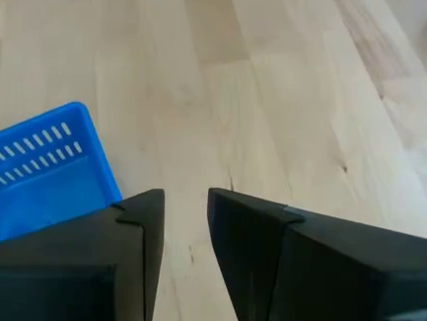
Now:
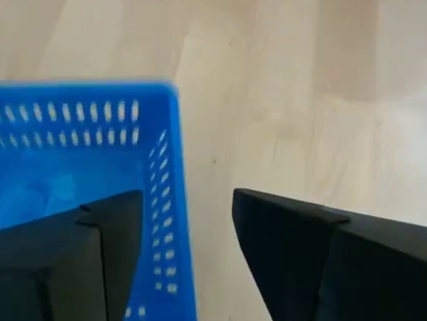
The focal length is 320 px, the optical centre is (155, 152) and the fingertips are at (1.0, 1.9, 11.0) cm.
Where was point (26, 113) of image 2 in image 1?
out of view
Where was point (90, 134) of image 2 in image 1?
[44, 158]
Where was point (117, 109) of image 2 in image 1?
[53, 131]
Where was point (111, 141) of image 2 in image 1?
[63, 157]
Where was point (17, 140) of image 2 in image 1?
out of view
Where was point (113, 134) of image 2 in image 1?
[61, 151]
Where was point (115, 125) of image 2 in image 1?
[59, 144]
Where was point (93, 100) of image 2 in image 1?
[33, 132]
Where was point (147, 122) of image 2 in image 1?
[81, 135]
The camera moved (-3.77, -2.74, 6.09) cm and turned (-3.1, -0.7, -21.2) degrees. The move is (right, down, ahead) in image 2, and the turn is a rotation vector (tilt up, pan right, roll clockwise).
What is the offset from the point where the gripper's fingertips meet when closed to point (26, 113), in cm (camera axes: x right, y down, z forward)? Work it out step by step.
In image 1: out of view, so can't triangulate
Depth ≈ 16.2 cm
Right of the camera = (x - centre x) · depth / focal length = (26 - 155) · 16.2 / 320 = -6.5 cm
Down from the camera = (y - centre y) · depth / focal length = (113 - 152) · 16.2 / 320 = -2.0 cm
Offset = (right, down, depth) - fingertips = (-6.5, -2.0, 16.2) - (1.0, 1.9, 11.0) = (-7.5, -3.9, 5.2) cm
Between the fingers? no
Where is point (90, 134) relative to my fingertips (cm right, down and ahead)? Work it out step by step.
In image 1: (44, 158)
Lens distortion: small
Corrected for the turn = (44, 158) rotated by (3.1, 0.7, 21.2) degrees = (56, 101)
Parallax in x = 56 - 90 = -34 px
Pixels from centre = 56 - 155 = -99 px
Depth = (focal length · move right - pixels from centre · move ahead) / parallax = (320 · (-3.77) - (-99) · 6.09) / (-34) = (-1206.4 - (-602.91)) / (-34) = -603.49 / (-34) = 17.7 cm
Right of the camera = (x - centre x) · depth / focal length = (90 - 155) · 17.7 / 320 = -3.6 cm
Down from the camera = (y - centre y) · depth / focal length = (134 - 152) · 17.7 / 320 = -1.0 cm
Offset = (right, down, depth) - fingertips = (-3.6, -1.0, 17.7) - (1.0, 1.9, 11.0) = (-4.6, -2.9, 6.7) cm
Between the fingers? no
